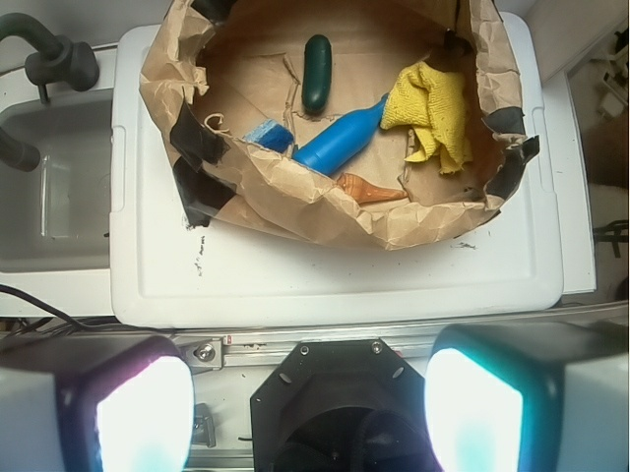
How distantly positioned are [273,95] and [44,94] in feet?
0.841

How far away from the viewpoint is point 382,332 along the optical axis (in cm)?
28.0

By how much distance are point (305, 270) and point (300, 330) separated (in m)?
0.053

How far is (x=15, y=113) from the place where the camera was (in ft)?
1.121

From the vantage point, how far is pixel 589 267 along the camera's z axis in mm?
278

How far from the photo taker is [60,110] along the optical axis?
33.5 centimetres

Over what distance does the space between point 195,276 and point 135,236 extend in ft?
0.220

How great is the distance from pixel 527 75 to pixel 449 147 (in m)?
0.122

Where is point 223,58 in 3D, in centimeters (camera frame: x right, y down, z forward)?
(-7.0, -17.1, 29.6)

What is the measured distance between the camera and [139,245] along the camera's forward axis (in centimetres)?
29.1

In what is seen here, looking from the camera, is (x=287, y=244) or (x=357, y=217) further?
(x=287, y=244)

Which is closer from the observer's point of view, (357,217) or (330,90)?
(357,217)

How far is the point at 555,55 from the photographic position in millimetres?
259

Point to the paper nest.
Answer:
(294,211)

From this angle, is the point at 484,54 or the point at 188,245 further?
the point at 188,245

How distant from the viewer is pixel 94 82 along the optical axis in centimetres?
32.7

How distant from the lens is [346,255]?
0.283 meters

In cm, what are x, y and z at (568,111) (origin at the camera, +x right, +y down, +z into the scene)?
(25.7, -12.3, 28.5)
